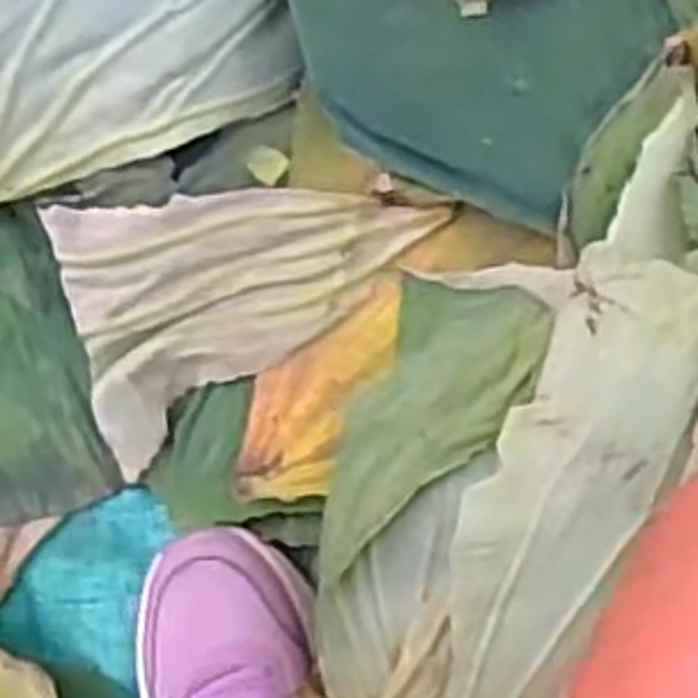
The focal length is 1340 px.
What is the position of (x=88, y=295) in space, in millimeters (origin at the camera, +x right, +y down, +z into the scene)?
(-124, -25, 672)

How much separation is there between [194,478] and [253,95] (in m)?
0.19

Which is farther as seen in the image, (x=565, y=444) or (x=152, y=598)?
(x=152, y=598)

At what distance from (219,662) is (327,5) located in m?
0.30

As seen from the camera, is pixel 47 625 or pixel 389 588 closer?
pixel 389 588

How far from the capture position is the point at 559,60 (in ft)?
2.07

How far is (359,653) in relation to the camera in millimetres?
607

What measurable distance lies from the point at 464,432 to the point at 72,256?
212 millimetres

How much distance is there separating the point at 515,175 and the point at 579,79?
56 mm

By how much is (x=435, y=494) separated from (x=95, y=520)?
214 mm

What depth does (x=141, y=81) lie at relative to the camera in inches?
25.84

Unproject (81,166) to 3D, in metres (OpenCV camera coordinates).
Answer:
(-0.128, -0.088, 0.681)

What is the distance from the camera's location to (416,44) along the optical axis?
0.63 meters

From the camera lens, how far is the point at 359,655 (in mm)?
606

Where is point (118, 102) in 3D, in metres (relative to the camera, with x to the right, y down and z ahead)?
(-0.108, -0.117, 0.665)

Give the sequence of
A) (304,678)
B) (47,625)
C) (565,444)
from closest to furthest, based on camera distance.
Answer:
(565,444) → (304,678) → (47,625)

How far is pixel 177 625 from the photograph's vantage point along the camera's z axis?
25.63 inches

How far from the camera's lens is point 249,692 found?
0.62m

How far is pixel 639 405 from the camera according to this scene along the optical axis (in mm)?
548

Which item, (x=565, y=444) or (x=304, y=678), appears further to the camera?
(x=304, y=678)

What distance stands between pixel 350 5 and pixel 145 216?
0.455ft

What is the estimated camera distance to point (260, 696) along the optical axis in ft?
2.02

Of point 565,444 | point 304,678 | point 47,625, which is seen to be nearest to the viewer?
point 565,444
